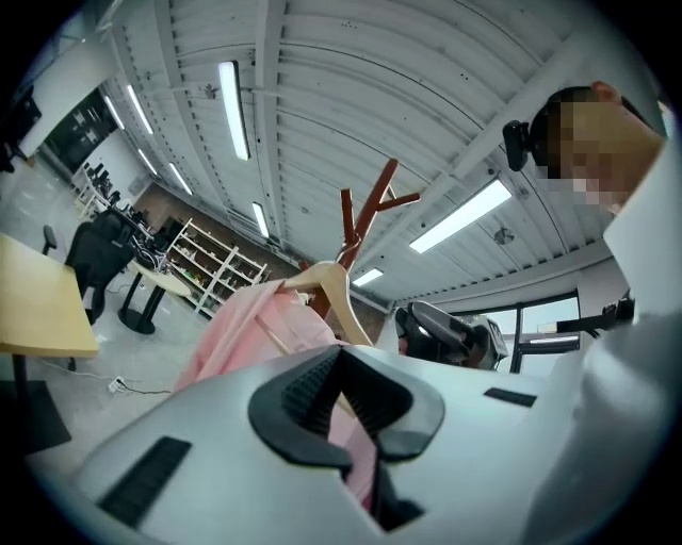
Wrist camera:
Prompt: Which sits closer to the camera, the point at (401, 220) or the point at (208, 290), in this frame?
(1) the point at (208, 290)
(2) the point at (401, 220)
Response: 2

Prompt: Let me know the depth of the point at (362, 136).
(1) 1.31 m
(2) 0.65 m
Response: 1

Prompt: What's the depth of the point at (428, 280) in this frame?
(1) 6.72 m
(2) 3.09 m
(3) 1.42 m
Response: 2

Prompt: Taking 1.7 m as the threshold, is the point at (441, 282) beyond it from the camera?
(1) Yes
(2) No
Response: 1

